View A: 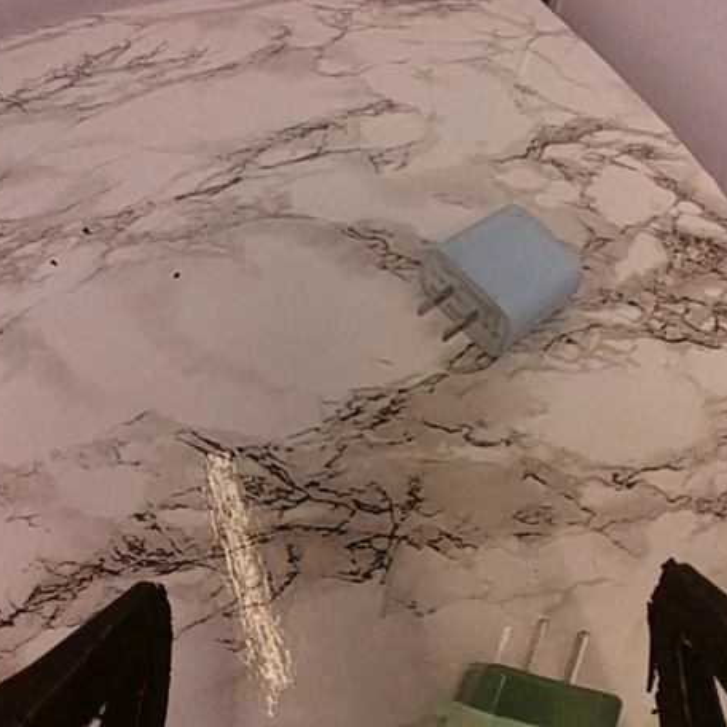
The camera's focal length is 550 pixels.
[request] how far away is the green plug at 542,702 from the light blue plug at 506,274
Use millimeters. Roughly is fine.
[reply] 131 millimeters.
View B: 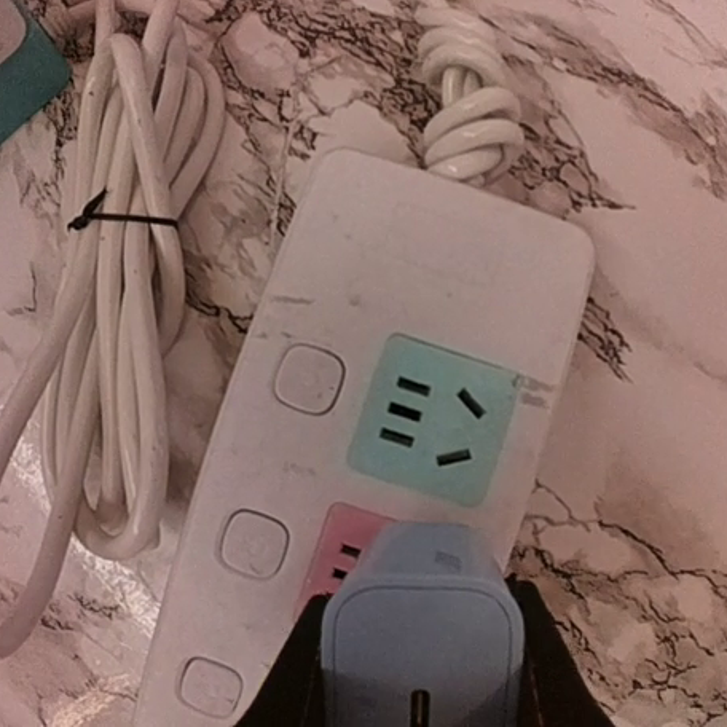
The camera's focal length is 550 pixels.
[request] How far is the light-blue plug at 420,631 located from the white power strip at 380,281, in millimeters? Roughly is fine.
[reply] 84 millimeters.
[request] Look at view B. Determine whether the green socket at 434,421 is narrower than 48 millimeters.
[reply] Yes.
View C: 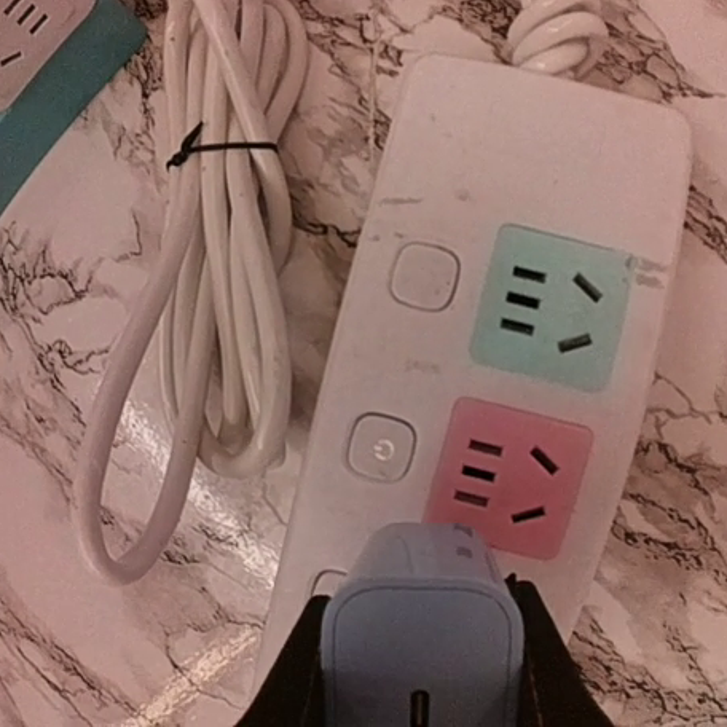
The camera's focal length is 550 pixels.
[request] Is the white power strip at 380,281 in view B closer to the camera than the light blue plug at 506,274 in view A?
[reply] Yes.
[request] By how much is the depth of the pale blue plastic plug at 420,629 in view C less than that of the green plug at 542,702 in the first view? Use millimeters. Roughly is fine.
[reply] 43 millimeters.
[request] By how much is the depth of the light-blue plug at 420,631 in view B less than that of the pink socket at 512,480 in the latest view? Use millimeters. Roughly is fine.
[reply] 57 millimeters.
